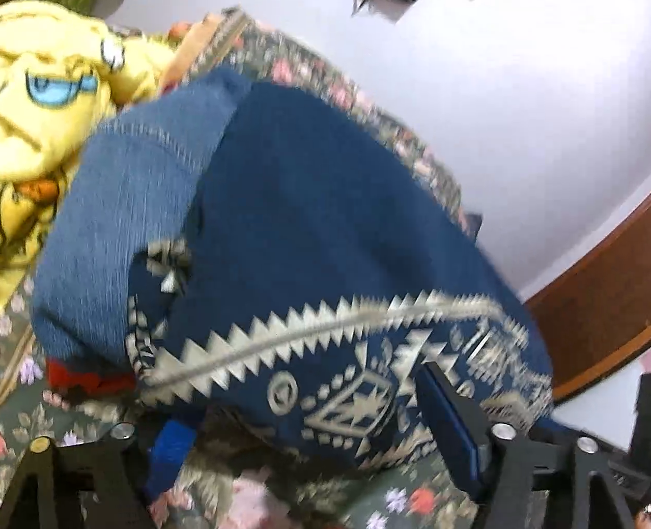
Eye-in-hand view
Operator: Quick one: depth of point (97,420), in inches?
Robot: The depth is 4.8 inches.
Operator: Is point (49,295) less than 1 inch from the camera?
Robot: no
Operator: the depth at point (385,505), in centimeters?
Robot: Depth: 13.6 centimeters.
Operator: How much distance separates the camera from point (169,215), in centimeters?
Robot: Looks like 12.5 centimeters.
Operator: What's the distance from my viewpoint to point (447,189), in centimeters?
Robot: Its depth is about 60.1 centimeters.
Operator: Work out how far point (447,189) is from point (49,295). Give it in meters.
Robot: My estimate is 0.644 meters.
